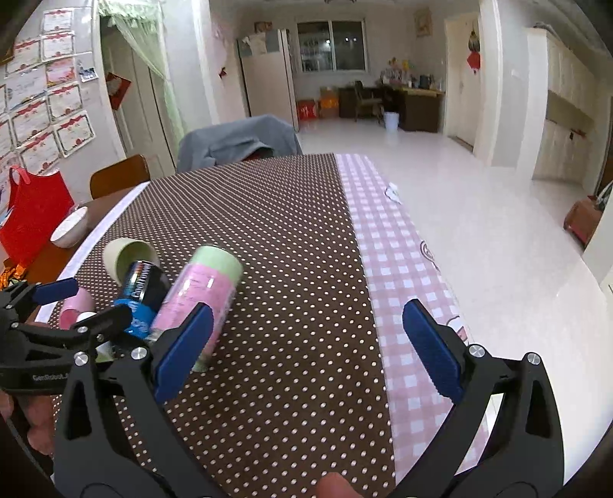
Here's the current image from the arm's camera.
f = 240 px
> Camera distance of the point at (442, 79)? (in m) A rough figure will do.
2.62
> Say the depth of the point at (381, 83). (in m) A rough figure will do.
3.70
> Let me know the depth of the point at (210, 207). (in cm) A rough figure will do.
46
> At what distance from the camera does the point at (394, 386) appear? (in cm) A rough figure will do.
17
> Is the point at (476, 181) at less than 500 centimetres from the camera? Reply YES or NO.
YES
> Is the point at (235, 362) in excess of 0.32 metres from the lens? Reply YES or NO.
NO
